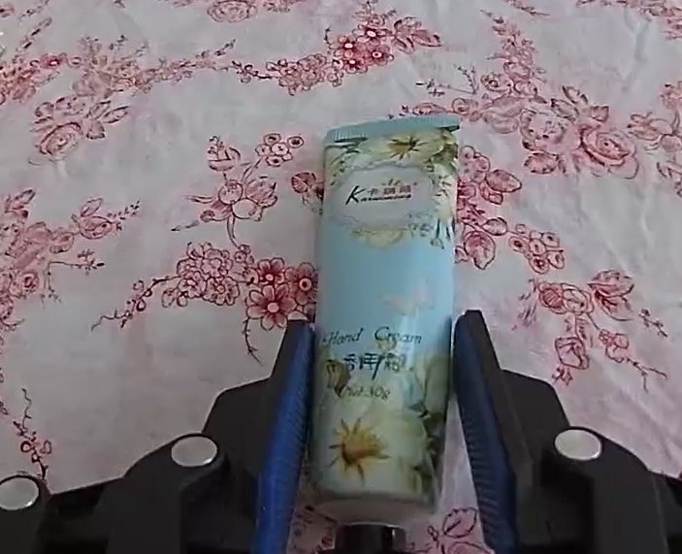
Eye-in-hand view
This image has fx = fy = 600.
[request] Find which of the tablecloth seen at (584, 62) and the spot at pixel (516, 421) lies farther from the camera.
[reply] The tablecloth seen at (584, 62)
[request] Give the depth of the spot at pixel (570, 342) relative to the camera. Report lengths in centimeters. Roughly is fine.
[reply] 13 cm
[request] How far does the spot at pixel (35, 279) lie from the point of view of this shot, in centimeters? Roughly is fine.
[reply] 16 cm
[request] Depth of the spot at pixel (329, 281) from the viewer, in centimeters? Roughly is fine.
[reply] 12 cm
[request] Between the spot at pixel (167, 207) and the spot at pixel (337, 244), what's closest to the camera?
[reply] The spot at pixel (337, 244)
